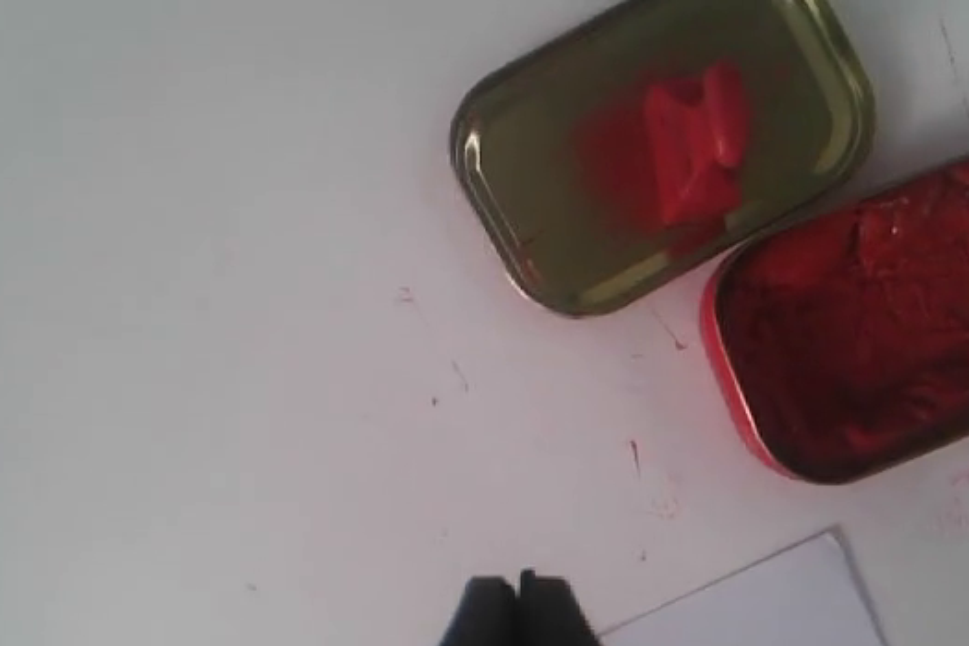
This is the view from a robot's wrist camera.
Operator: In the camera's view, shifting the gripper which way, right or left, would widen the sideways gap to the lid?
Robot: left
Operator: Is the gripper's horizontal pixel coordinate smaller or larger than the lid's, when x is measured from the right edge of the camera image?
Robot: larger
